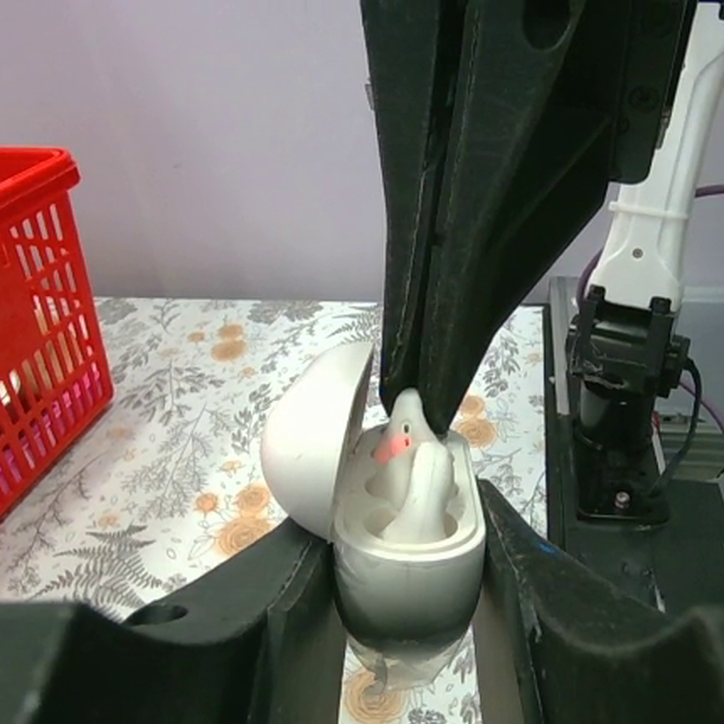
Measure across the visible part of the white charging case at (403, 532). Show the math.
Actual size ≈ 5.1 cm
Opposite edges: (314, 362), (460, 639)
Size in the image = sqrt((460 - 314)^2 + (639 - 362)^2) = 313 px
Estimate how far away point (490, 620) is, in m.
0.089
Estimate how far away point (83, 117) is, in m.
0.751
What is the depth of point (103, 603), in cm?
47.7
